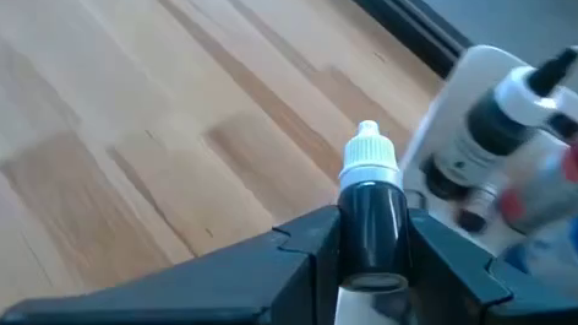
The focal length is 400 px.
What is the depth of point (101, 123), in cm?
22.5
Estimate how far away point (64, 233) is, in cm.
19.2
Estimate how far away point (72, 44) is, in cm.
24.5
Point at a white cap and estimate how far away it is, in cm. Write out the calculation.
Pixel: (370, 153)
Edges: (344, 155), (395, 153)
Apparent size = √((395 - 344)² + (155 - 153)²) = 51 px
Physical size ≈ 1.4 cm
Distance = focal length · physical size / apparent size = 400 · 1.4 / 51 = 11.0 cm
